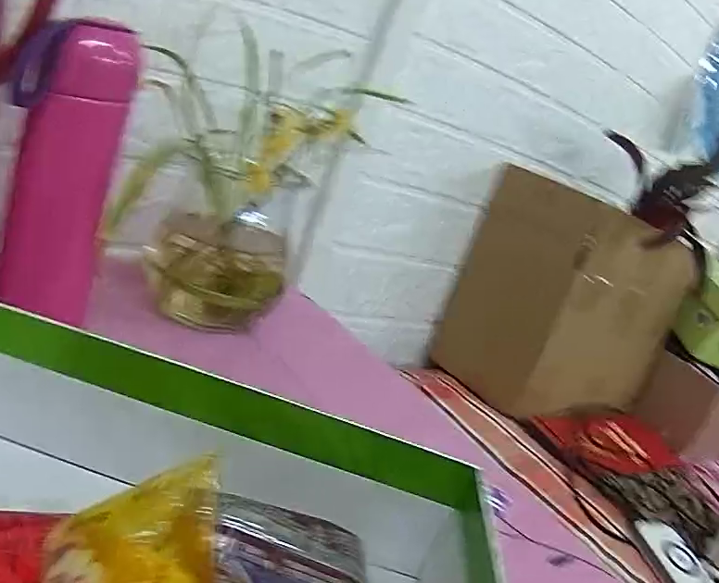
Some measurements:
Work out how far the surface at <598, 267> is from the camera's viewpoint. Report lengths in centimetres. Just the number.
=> 68.4
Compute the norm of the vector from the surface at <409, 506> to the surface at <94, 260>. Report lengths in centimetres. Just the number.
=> 24.1
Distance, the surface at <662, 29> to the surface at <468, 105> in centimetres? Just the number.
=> 33.8
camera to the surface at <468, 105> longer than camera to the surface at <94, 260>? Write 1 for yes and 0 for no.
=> 1
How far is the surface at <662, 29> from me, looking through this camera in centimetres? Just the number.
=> 80.2
